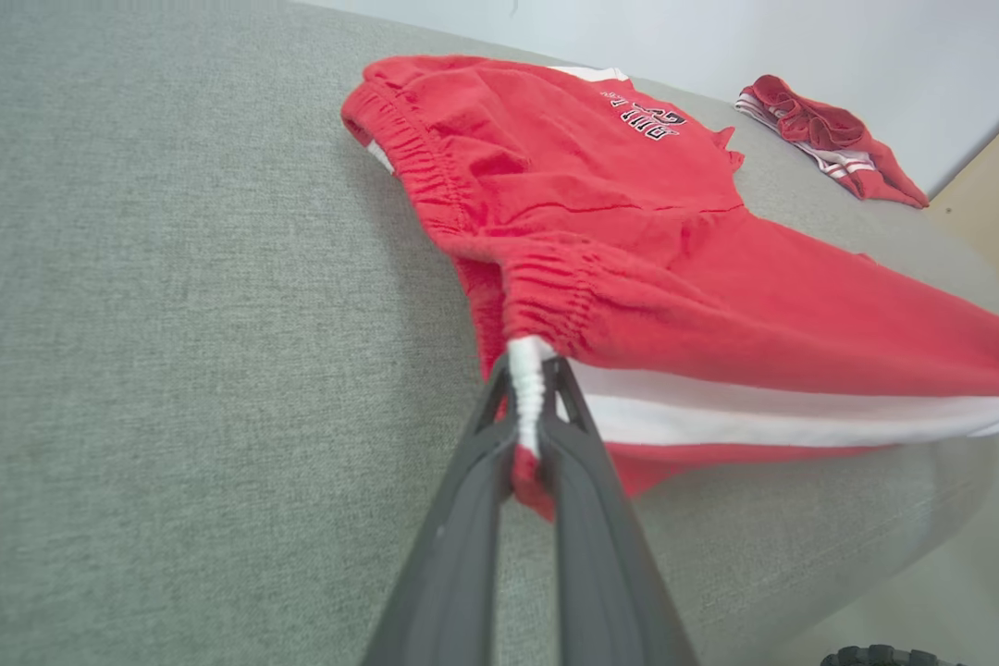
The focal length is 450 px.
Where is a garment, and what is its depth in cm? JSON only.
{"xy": [812, 123], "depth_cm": 45.6}
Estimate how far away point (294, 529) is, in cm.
12.3
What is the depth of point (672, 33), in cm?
64.6
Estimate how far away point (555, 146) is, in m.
0.265
